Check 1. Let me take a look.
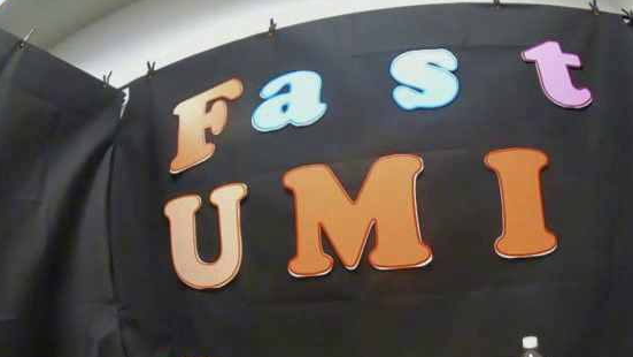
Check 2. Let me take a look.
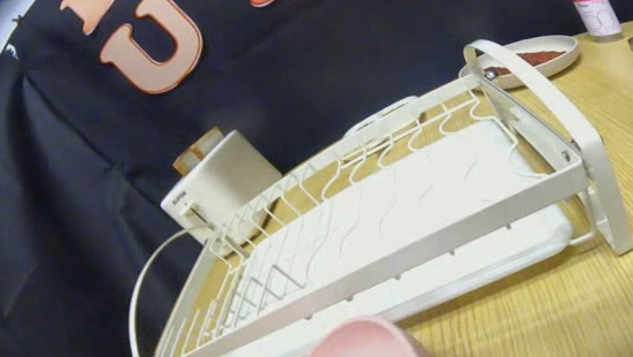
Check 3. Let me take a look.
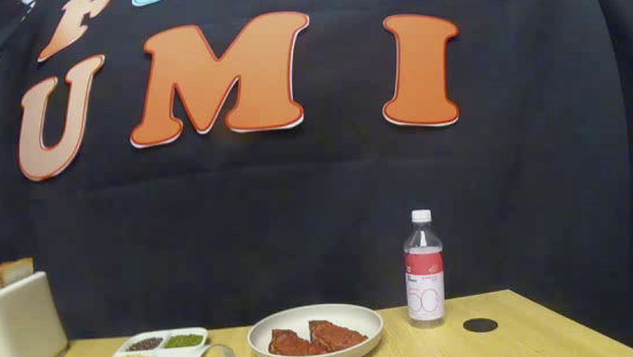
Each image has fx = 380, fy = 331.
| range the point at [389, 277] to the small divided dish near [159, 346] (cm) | 43 |
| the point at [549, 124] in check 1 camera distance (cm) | 83 |
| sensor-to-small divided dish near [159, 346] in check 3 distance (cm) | 49 |
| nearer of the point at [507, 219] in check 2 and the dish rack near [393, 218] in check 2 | point at [507, 219] in check 2 |
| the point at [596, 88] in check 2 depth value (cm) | 38 |
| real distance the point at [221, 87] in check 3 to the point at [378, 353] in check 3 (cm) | 61 |
